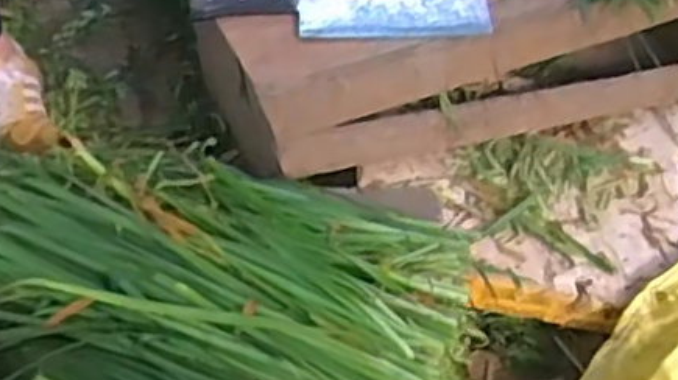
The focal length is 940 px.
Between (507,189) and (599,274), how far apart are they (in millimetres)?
132

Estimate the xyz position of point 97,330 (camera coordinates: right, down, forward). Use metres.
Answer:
(-0.161, 0.094, 0.621)

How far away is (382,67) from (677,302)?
0.34 meters

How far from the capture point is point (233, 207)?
66.2 centimetres

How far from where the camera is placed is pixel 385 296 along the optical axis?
1.925 feet

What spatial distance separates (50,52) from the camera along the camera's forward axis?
1.28 metres

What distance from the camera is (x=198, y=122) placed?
1.14m

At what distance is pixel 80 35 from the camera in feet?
4.26

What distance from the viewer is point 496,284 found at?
86.2cm

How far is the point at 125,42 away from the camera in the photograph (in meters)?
1.28

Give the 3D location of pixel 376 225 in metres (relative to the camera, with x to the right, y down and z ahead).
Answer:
(0.027, 0.026, 0.670)

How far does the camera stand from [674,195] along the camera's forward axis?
38.09 inches

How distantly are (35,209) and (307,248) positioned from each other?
0.640 feet

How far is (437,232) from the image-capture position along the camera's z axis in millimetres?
658

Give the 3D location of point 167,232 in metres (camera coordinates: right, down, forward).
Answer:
(-0.113, 0.029, 0.619)

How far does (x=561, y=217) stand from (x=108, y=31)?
0.69m

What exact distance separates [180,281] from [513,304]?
14.98 inches
